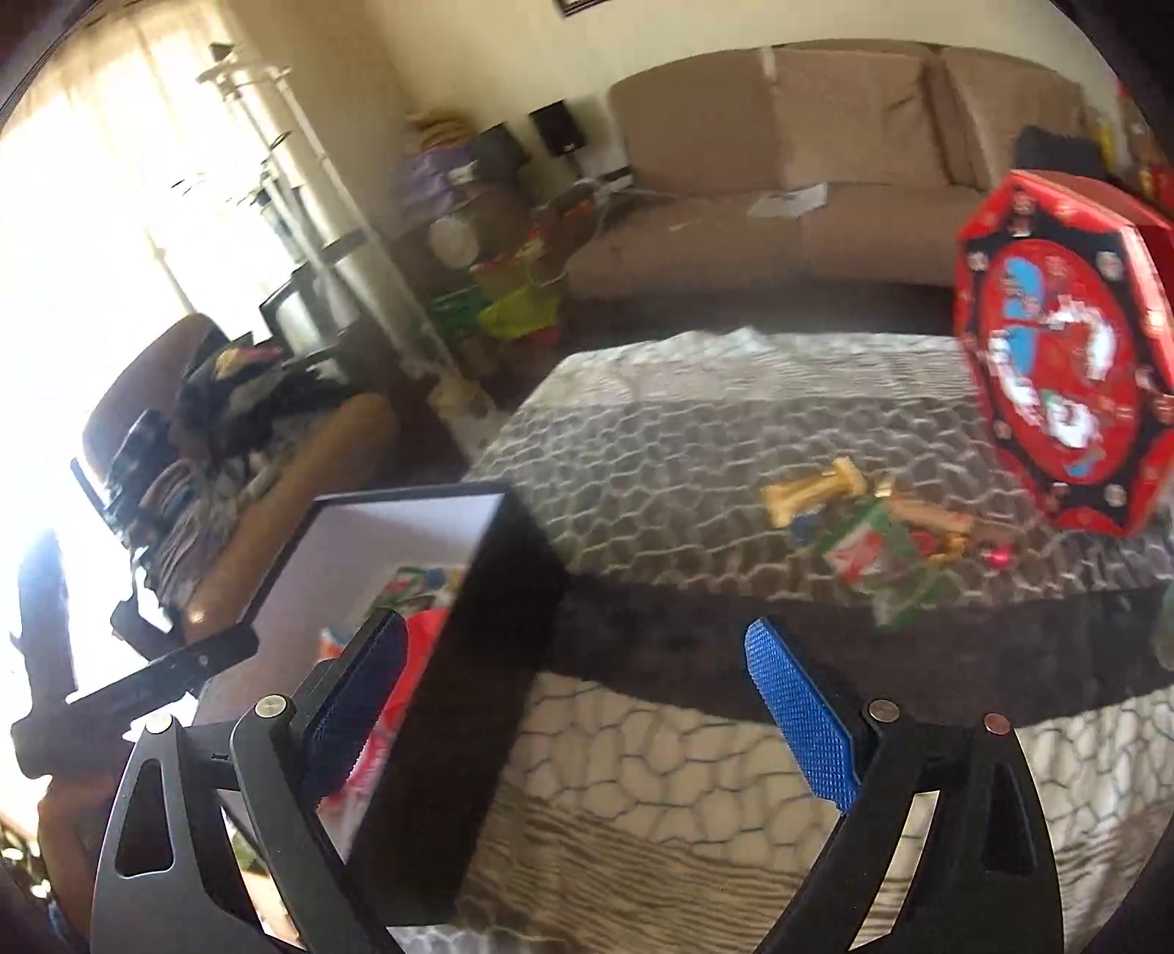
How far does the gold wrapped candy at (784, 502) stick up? It's 0.6 inches tall.
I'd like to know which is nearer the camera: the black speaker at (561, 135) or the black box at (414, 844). The black box.
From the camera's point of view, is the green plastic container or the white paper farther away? The green plastic container, it's more distant.
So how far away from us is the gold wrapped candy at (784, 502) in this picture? 13.6 inches, roughly.
